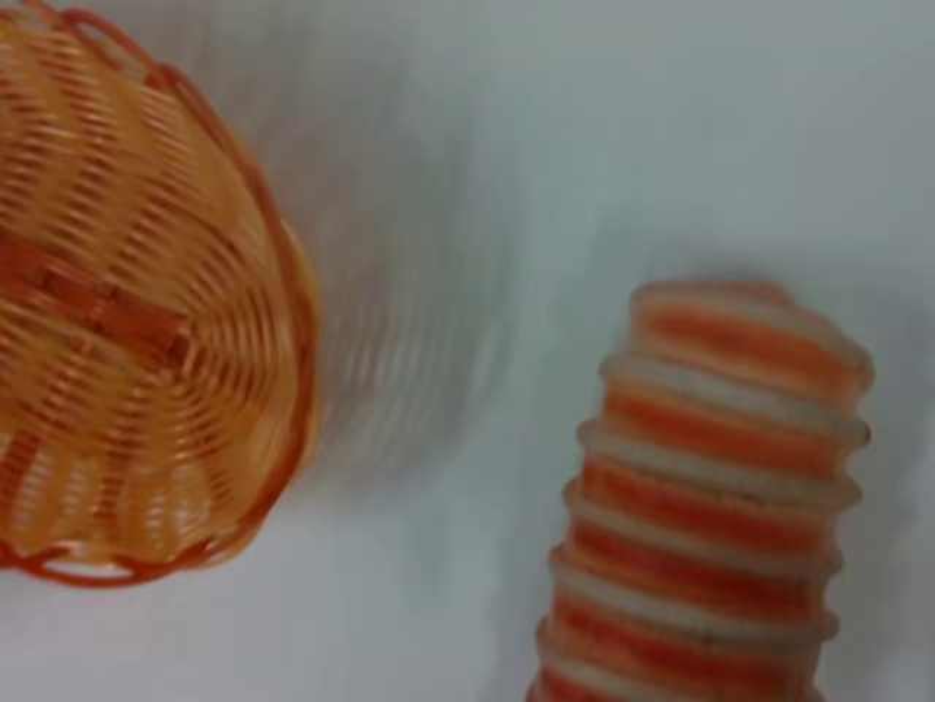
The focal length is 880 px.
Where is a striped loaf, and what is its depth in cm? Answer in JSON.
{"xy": [693, 566], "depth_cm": 18.0}
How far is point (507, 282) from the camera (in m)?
0.233
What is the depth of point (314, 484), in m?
0.243
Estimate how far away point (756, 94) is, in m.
0.221
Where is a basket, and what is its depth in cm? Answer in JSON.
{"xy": [161, 307], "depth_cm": 24.2}
